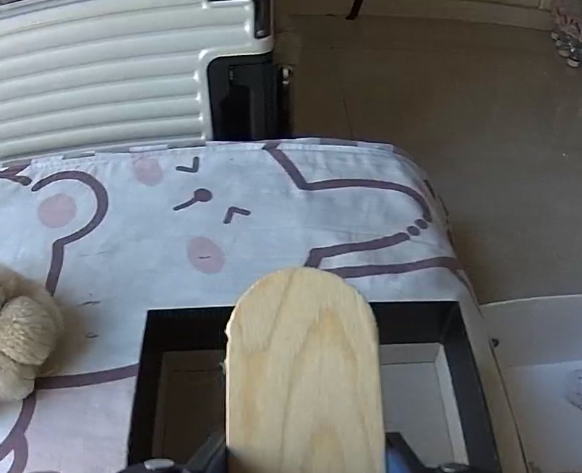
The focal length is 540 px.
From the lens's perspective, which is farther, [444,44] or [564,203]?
[444,44]

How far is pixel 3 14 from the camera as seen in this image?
457 mm

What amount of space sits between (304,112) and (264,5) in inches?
18.83

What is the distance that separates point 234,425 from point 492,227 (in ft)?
2.233

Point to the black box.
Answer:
(467, 359)

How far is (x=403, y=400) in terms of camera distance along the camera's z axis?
34.8 centimetres

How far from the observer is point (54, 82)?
50.2 centimetres

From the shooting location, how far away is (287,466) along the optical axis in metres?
0.116

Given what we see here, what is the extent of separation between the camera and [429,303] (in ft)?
1.085

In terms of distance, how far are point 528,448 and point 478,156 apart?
1.707 feet

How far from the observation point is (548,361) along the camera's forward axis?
21.32 inches

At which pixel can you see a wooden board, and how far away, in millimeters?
(306, 424), 120 millimeters

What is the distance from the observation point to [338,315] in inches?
5.16

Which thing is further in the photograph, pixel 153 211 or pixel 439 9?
pixel 439 9

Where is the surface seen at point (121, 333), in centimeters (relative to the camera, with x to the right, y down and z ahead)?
(-13.0, 7.2, 39.3)

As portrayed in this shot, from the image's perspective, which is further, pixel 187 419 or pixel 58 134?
pixel 58 134

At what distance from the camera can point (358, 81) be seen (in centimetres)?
103.7

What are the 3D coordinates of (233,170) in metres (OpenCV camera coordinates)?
(-0.057, -0.066, 0.528)

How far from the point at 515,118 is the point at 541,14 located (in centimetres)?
54.7
